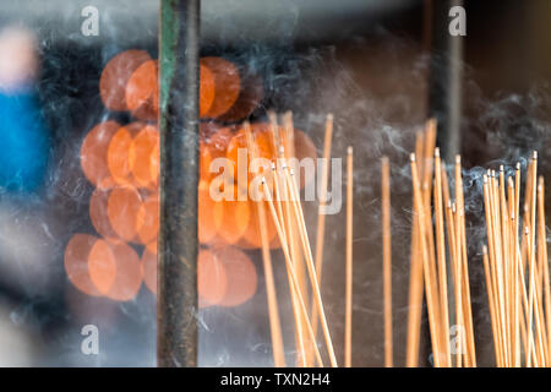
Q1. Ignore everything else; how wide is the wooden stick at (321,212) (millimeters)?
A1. 5 millimeters

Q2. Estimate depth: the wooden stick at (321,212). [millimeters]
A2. 779 millimeters

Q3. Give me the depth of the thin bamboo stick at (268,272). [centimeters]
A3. 77.9 centimeters

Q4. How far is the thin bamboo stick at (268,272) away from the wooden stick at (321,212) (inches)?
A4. 3.0 inches

